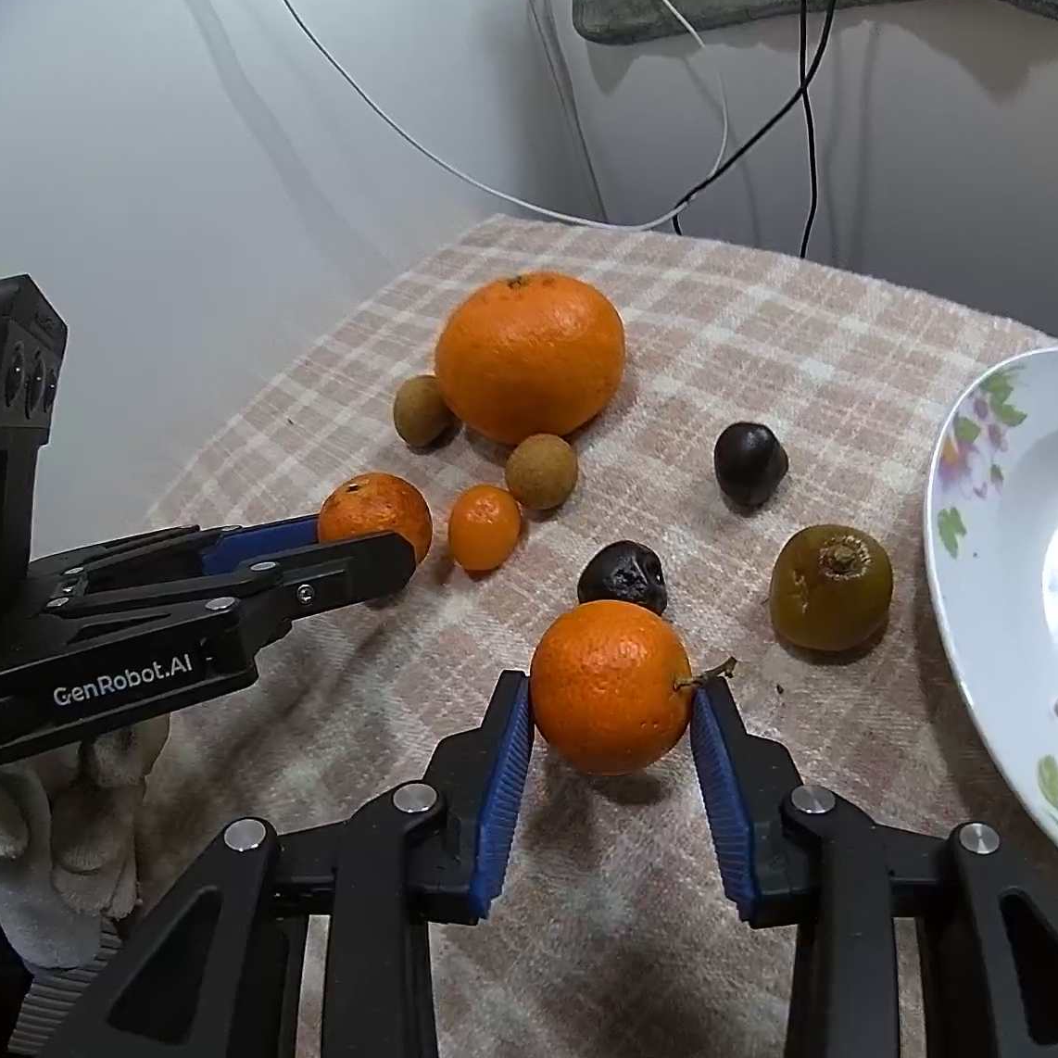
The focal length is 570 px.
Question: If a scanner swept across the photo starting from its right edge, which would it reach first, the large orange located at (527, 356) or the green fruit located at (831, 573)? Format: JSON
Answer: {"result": "the green fruit"}

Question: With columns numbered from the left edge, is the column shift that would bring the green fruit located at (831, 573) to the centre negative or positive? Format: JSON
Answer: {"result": "negative"}

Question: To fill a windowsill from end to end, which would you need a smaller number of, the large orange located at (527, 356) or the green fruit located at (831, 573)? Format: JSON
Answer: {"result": "the large orange"}

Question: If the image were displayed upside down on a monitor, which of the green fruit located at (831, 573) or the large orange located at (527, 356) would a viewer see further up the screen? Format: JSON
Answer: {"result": "the green fruit"}

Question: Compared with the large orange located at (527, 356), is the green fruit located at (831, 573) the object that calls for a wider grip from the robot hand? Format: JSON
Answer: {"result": "no"}

